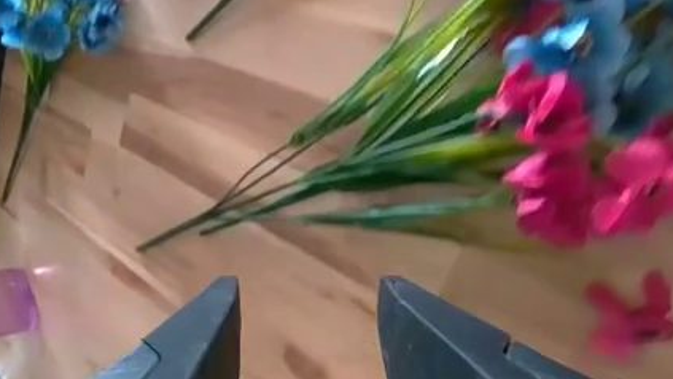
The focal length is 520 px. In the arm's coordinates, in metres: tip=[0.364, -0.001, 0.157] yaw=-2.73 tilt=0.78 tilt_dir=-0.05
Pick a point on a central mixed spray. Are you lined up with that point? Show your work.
Central mixed spray: pixel (579, 112)
Going straight down, the gripper lands at: (534, 239)
Gap right in the picture ≈ 0.025 m
Gap up in the picture ≈ 0.050 m
Picture right, in the arm's axes = (cos(yaw), sin(yaw)) = (cos(-2.73), sin(-2.73)) = (-0.916, -0.400)
Picture up, in the arm's axes = (-sin(yaw), cos(yaw)) = (0.400, -0.916)
Move = gap right · picture right + gap up · picture up = 0.025 · (-0.916, -0.400) + 0.050 · (0.400, -0.916) = (-0.003, -0.056) m
Target = tip + move = (0.364, -0.001) + (-0.003, -0.056) = (0.361, -0.057) m
Distance to move = √((-0.003)² + (-0.056)²) = 0.056 m
Lined up (within 0.02 m)? 0.056 ≥ 0.02, so no
